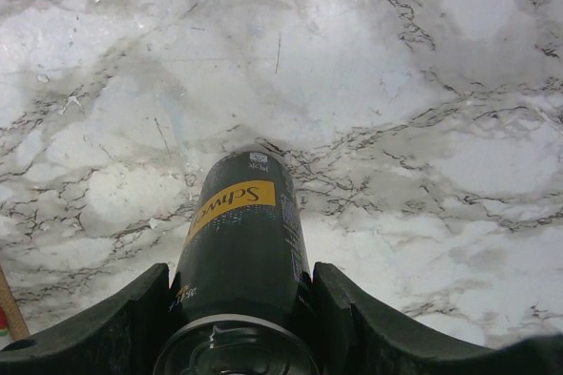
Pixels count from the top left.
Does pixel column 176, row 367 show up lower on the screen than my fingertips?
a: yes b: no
a
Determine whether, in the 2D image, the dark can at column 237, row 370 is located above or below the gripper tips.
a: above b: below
b
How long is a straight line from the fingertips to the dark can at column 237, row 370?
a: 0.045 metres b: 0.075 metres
a
